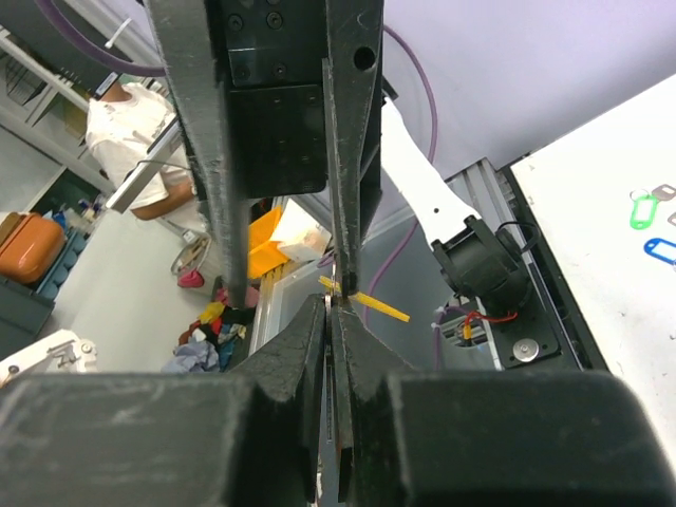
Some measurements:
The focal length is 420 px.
<question>How far off is the spot at x=116, y=343 from whoever took this picture, in cm?</question>
<answer>about 219.5 centimetres</answer>
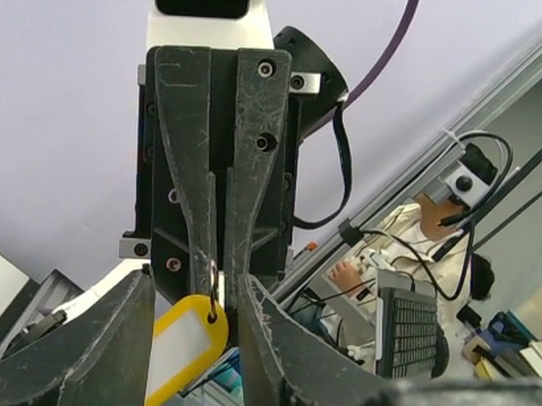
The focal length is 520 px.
<question>How far off is the oval yellow tag @ x=183, y=351 from whoever took this picture, in cm?</question>
<answer>about 14.4 centimetres</answer>
